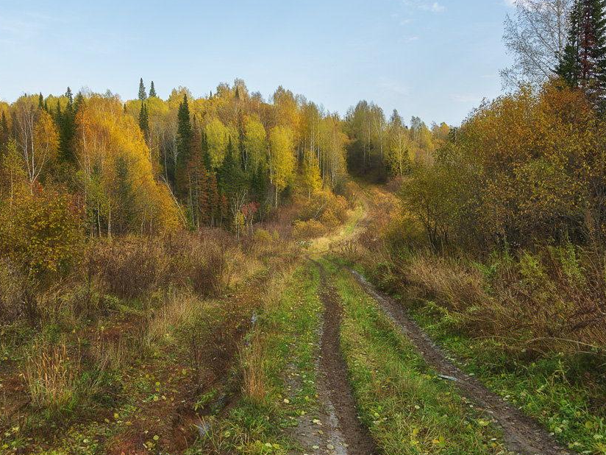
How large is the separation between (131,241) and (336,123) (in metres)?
61.3

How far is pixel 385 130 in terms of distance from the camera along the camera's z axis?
70.2m

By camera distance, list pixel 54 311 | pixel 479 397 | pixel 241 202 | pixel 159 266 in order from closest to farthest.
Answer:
pixel 479 397
pixel 54 311
pixel 159 266
pixel 241 202

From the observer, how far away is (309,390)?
6.00 m

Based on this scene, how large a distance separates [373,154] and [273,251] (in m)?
51.1

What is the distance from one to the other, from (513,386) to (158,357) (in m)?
6.35

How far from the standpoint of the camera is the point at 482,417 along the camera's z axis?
5247 millimetres

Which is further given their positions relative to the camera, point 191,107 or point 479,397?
point 191,107

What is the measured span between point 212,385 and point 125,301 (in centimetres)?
471

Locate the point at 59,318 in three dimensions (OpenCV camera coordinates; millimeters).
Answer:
(-5177, 1926, 7241)

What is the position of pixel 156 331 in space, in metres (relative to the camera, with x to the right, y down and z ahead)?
(-3.16, 2.22, 7.42)

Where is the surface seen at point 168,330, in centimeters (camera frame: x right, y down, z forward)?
(-308, 234, 792)

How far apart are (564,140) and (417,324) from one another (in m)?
7.53

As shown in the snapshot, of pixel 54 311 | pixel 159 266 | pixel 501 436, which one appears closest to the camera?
pixel 501 436

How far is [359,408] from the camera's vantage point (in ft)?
18.0

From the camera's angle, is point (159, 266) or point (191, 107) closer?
point (159, 266)

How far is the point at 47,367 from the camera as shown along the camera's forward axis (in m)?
4.89

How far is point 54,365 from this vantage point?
4818mm

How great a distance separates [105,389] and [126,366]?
867 mm

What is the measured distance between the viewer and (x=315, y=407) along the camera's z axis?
18.1 feet

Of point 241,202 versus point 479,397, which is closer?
point 479,397

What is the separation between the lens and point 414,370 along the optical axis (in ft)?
22.8

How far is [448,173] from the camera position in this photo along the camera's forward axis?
611 inches
